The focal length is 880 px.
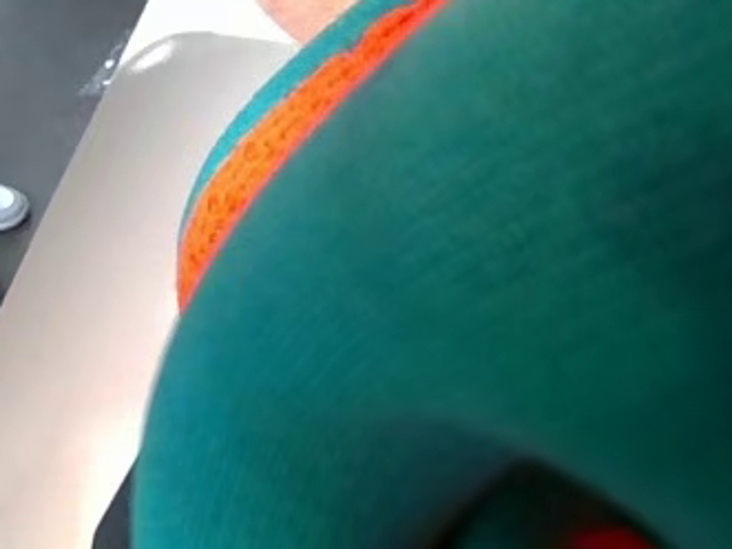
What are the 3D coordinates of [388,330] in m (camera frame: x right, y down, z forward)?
(0.001, 0.003, 0.048)

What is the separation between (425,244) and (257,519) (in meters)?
0.02

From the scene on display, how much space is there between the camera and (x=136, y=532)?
0.185 ft

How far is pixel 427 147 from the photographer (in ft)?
0.15

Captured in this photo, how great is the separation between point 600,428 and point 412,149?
1.8cm

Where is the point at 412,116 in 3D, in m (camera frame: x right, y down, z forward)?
(0.002, -0.008, 0.047)

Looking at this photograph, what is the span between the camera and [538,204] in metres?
0.04

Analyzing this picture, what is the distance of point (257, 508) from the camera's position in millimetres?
51

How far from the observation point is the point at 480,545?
0.06m

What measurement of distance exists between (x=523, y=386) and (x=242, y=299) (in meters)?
0.02

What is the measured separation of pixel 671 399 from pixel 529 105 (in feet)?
0.06

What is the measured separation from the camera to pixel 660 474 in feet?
0.17

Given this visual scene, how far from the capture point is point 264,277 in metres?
0.05

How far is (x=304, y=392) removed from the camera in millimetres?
50

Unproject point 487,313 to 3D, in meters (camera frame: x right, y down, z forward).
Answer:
(0.006, 0.002, 0.047)

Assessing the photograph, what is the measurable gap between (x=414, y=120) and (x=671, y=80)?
0.040ft

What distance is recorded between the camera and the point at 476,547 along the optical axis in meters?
0.06
